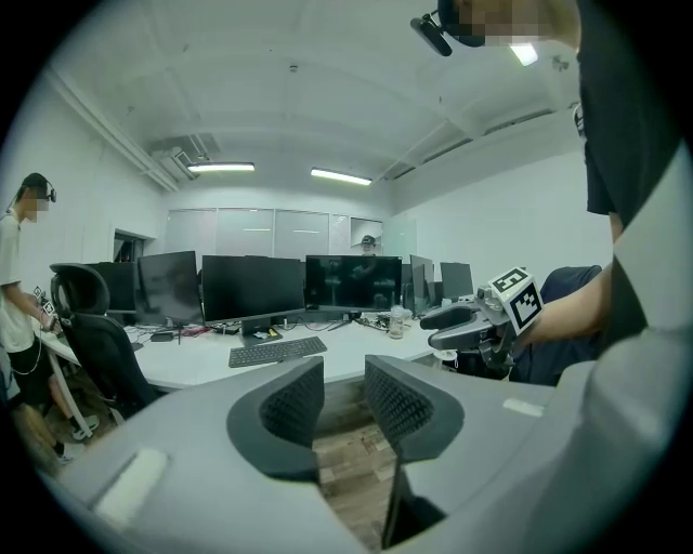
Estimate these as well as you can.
Report the depth value at the keyboard at <276, 350>. Give it in millimeters.
Answer:
656mm
Depth-wise, the spot at pixel <280, 324> or the spot at pixel <321, 394>: which comes first?
Answer:
The spot at pixel <321, 394>
What's the depth of the spot at pixel <299, 407> in this frame in millimeters?
Answer:
79mm
Range to the spot at pixel <493, 275> in millimeters?
Answer:
1937mm
In this picture, how far from the camera is the spot at pixel <252, 179> in millimeters?
Answer:
2900mm
What distance is the spot at pixel <308, 259> from the camera at in millimeters?
Answer:
984mm
Check: the spot at pixel <277, 173> nearer than 1000mm to camera? (Y/N)
Answer:
N
I need the actual distance from the keyboard at <276, 350> to the spot at pixel <252, 179>, not the on-screen one. Give it in millimeters.
Answer:
3699mm
